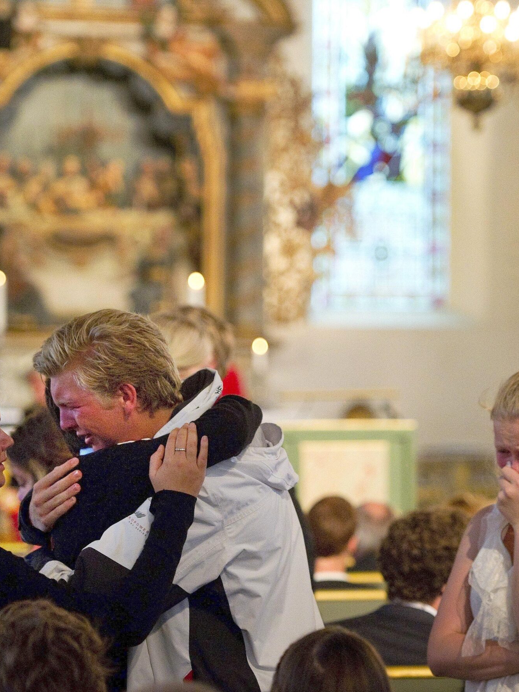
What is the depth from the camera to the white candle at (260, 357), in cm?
1616.9
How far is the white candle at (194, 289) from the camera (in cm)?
1595.9
